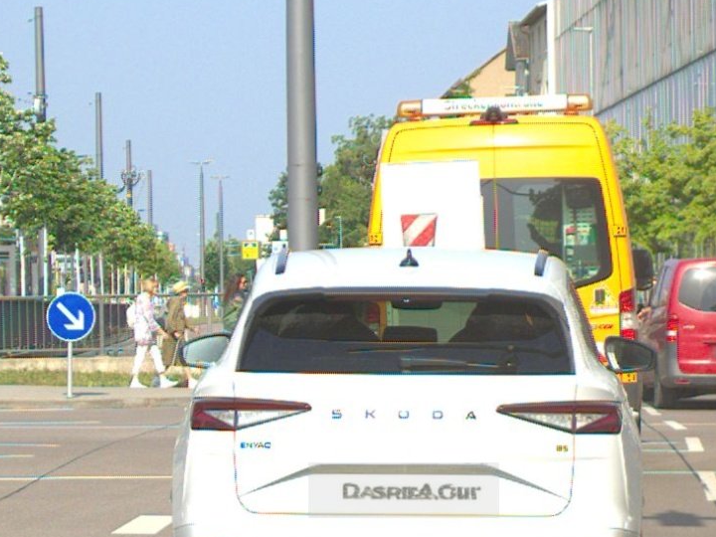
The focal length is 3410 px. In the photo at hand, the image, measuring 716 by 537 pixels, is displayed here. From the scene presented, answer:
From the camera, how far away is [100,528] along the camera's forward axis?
19.9 m

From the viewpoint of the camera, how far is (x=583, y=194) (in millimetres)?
23334

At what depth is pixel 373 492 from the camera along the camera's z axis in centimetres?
1217

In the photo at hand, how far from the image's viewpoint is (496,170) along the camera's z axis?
23.2m

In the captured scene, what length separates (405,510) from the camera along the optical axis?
12051 mm

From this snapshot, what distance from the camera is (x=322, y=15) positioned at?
4851 cm

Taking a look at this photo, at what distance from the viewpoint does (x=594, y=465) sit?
1217 cm

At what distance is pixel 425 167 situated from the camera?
23.3 meters
